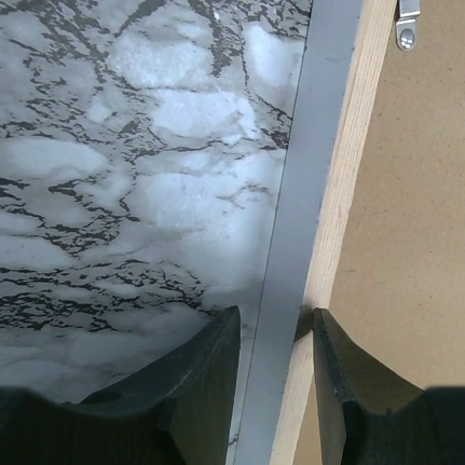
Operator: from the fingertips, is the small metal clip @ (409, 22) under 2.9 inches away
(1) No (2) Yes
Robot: 1
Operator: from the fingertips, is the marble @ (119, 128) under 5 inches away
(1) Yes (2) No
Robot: 1
